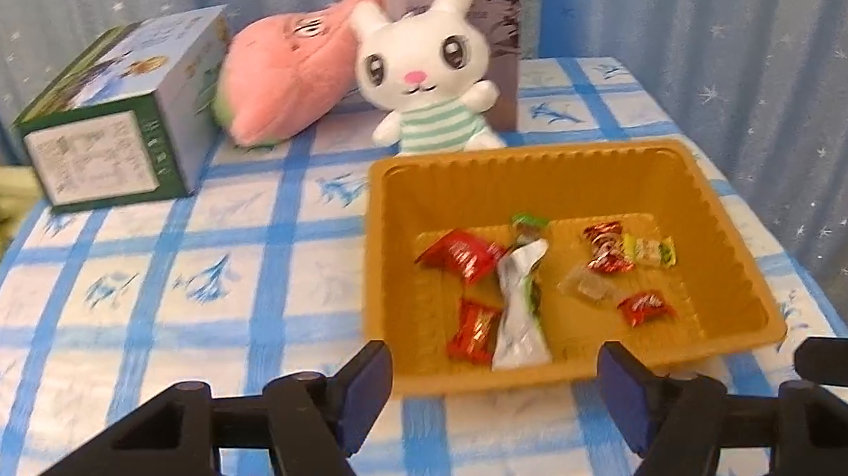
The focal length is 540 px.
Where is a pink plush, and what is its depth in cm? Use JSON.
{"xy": [288, 68], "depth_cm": 51.2}
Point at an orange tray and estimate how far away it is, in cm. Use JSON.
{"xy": [650, 184], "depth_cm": 46.7}
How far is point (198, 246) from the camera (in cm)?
44.8
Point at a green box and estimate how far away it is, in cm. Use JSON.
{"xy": [121, 129], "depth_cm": 43.1}
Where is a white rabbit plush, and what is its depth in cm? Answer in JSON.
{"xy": [423, 65], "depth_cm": 45.1}
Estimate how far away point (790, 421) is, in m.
0.075
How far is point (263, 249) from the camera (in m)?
0.449
